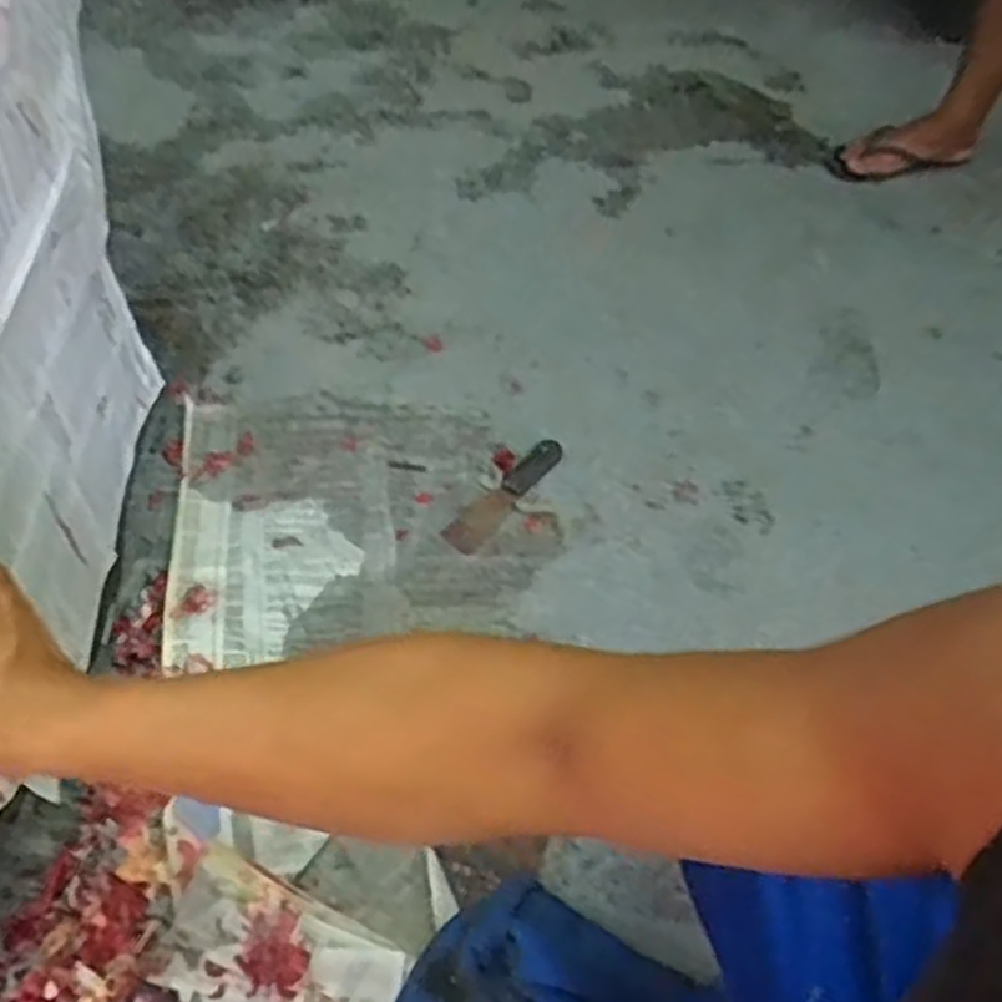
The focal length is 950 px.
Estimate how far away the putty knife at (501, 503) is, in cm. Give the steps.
Edges: (453, 547), (558, 442)
Physical span across the line of sight ≈ 18.2 cm
Span in pixels = √((558 − 453)² + (547 − 442)²) = 148 px
Distance from the camera = focal length × physical span / span in pixels = 950 × 18.2 / 148 = 116.8 cm
